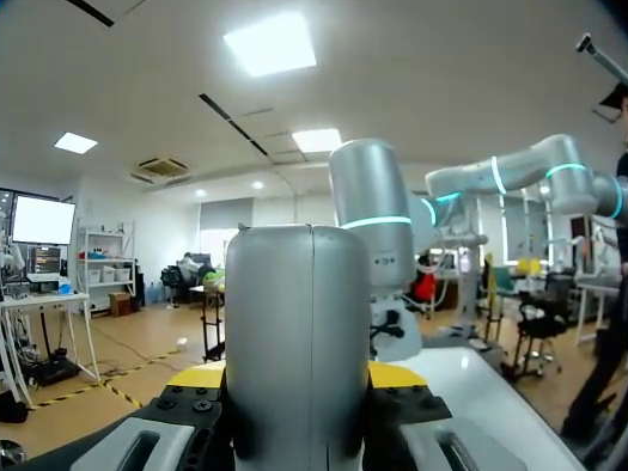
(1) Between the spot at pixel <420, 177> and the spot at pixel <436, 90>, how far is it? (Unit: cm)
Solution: 268.0
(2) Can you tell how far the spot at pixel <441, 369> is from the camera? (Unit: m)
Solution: 0.473
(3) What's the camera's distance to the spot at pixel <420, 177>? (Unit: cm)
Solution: 451.7
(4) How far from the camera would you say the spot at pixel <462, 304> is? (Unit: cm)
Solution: 198.0
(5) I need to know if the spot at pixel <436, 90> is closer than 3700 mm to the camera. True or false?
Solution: True.
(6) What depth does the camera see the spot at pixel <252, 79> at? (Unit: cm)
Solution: 193.8
